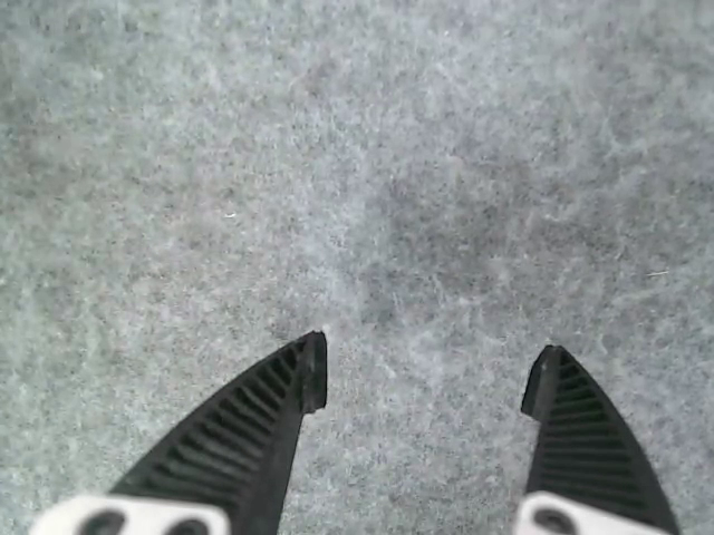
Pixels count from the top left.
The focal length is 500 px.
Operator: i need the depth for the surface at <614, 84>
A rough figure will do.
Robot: 14 centimetres
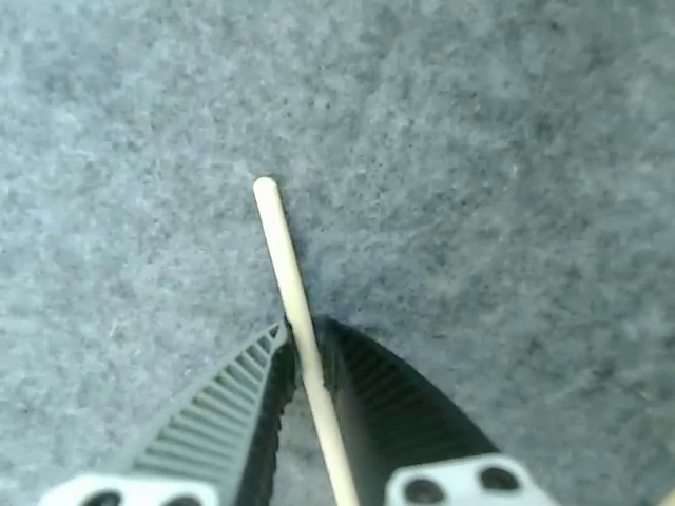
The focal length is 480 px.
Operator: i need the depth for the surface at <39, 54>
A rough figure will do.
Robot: 11 centimetres
